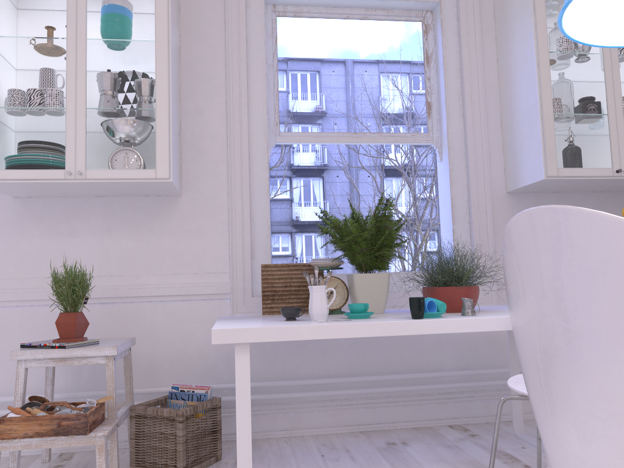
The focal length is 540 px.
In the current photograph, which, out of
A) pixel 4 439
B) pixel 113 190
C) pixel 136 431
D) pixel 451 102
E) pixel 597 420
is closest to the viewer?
pixel 597 420

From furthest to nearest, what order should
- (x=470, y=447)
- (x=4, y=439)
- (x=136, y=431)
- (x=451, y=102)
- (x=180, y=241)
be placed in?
(x=451, y=102) > (x=180, y=241) > (x=470, y=447) > (x=136, y=431) > (x=4, y=439)

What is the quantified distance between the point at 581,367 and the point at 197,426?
1942 millimetres

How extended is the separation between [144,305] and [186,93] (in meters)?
1.13

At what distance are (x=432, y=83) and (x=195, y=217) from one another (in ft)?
5.23

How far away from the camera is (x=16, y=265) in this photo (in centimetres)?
267

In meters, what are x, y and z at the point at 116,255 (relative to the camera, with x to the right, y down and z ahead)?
(-0.99, 0.11, 2.74)

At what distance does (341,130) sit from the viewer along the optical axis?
312cm

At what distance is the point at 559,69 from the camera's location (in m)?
2.73

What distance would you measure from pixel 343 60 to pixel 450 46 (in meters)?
0.62

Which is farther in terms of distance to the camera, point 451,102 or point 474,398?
point 451,102

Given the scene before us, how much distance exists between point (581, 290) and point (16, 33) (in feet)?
8.48

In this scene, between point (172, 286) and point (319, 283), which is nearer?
point (319, 283)

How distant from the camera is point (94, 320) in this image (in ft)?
8.84

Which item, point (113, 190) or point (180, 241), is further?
point (180, 241)

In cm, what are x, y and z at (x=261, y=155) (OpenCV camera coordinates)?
(-28, -42, 292)

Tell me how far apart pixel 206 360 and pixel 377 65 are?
1926mm

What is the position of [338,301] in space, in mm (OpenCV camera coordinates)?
(118, 299, 2397)

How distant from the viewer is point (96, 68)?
7.94 ft

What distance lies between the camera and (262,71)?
9.74ft

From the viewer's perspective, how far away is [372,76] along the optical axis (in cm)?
317

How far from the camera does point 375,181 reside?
16.0ft

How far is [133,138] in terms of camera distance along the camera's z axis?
241 centimetres
